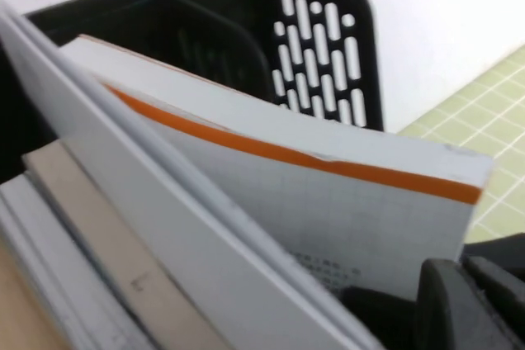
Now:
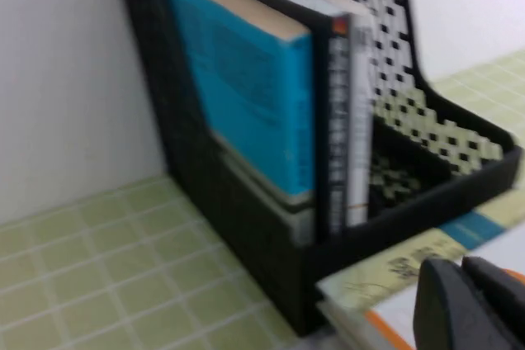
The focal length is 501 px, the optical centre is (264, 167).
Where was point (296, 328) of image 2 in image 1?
out of view
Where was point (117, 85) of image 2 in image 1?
out of view
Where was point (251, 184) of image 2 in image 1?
out of view
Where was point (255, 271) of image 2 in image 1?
out of view
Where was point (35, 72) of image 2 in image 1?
out of view
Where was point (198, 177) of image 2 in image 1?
out of view
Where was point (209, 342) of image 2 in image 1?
out of view
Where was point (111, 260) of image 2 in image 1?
out of view
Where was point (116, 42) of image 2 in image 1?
out of view
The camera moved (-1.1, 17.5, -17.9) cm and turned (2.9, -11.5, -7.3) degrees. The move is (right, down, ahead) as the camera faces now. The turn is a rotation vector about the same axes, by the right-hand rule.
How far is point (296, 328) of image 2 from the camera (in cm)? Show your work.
Match in image 1: out of view, so can't triangulate
Depth ≈ 43.1 cm
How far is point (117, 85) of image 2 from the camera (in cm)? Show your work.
Match in image 1: out of view, so can't triangulate
Depth ≈ 52.7 cm
